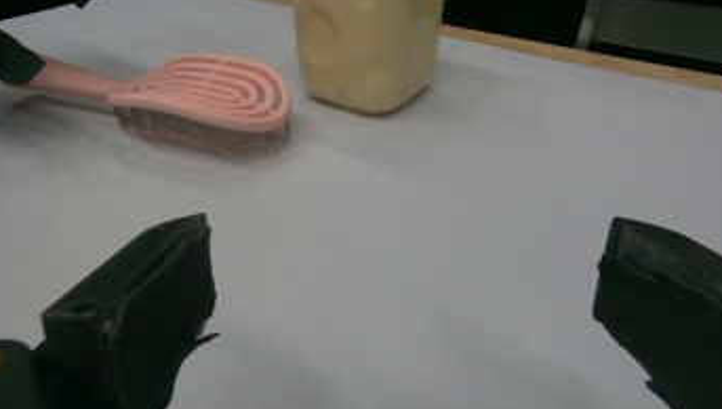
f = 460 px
### Give the depth of the spot at pixel x=516, y=7 relative to the camera. Report lengths in cm.
It's about 164.4 cm away.

### Is the spot at pixel x=104, y=294 or the spot at pixel x=243, y=302 the nearer one?
The spot at pixel x=104, y=294 is the nearer one.

### Quick one: the spot at pixel x=504, y=243 or the spot at pixel x=106, y=81, which is farther out from the camera?
The spot at pixel x=106, y=81 is the more distant one.

### Checking: how far is the spot at pixel x=491, y=171 from my camera right now (cm)?
Close to 26.4 cm.

### depth from camera for the spot at pixel x=194, y=79
Report lengths in cm.
Depth: 29.3 cm.

### need distance the spot at pixel x=106, y=81 to the spot at pixel x=104, y=294
Report lengths in cm.
They're about 29.6 cm apart.

